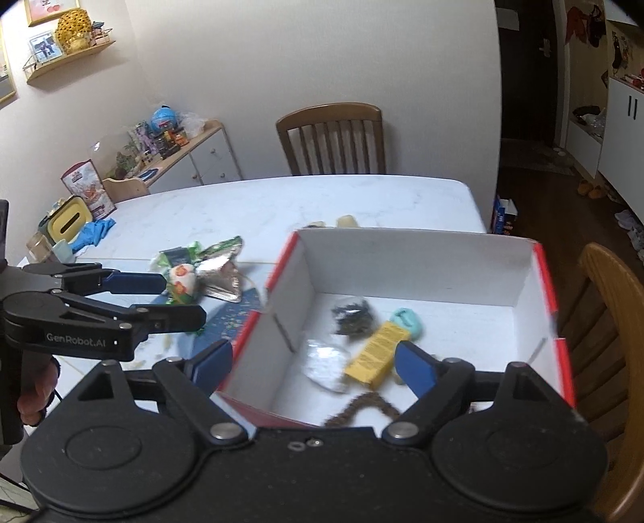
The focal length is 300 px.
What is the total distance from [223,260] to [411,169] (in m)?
1.097

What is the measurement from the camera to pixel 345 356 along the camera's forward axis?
0.302 m

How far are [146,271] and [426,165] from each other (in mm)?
1188

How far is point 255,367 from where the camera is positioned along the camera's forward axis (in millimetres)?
269

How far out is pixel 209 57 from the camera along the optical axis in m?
1.038

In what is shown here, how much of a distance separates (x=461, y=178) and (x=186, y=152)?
4.001 feet

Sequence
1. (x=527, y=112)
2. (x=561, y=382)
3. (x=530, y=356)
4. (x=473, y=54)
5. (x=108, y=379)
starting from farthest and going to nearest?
1. (x=527, y=112)
2. (x=473, y=54)
3. (x=530, y=356)
4. (x=561, y=382)
5. (x=108, y=379)

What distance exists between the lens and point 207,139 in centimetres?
121.0

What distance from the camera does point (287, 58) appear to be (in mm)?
1007

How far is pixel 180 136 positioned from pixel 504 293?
1345 mm

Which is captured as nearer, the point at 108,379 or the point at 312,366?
the point at 108,379

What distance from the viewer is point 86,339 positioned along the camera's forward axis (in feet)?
0.395

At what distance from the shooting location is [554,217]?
1455 millimetres

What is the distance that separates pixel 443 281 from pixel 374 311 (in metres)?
0.094

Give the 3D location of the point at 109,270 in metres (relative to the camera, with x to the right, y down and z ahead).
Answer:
(-0.175, -0.003, 0.209)

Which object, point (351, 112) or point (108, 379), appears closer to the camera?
point (108, 379)

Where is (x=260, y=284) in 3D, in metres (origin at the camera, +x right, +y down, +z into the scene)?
(-0.086, 0.015, 0.455)

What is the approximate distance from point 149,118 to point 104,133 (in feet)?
1.010

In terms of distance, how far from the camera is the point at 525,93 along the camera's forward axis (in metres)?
1.832

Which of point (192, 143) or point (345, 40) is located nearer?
point (345, 40)

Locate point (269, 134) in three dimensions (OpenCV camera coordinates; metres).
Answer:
(-0.223, -0.663, 1.299)

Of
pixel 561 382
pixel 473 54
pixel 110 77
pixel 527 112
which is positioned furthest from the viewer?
pixel 527 112

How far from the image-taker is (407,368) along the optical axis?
0.380 feet
